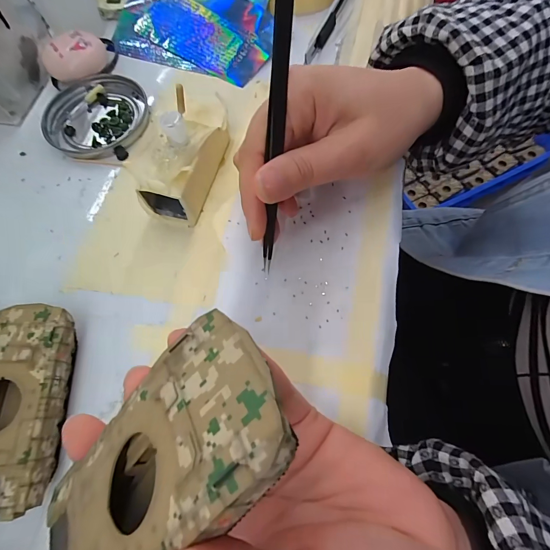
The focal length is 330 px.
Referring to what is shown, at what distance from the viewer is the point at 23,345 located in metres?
0.17

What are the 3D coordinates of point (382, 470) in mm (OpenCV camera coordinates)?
(44, 80, 135)

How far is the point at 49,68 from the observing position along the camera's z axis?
0.868 ft

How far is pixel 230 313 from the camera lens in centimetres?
19.4

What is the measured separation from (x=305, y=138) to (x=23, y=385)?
0.19 metres

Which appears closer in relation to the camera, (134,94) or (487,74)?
(487,74)

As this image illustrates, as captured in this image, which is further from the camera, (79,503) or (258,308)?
(258,308)

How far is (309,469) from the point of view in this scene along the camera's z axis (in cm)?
13.4

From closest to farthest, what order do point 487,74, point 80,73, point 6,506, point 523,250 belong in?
point 6,506 < point 487,74 < point 523,250 < point 80,73

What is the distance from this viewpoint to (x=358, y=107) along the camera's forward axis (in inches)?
6.43

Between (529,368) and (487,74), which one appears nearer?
(487,74)

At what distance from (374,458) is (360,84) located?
0.571 feet

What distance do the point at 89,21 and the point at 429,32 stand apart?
299 millimetres

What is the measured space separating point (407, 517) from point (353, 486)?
2.1 centimetres

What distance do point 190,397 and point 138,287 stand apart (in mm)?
133

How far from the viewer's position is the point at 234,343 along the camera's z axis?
0.297 ft

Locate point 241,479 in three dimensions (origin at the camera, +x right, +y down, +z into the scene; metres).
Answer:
(-0.007, 0.044, 0.071)

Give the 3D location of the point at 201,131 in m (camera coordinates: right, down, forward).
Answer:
(-0.046, -0.090, 0.205)

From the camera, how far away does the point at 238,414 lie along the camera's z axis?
0.08m

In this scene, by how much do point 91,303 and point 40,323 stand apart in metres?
0.03

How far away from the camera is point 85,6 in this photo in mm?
293

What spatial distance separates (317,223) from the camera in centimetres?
21.3

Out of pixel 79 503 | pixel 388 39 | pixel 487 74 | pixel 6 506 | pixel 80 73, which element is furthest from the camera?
pixel 80 73
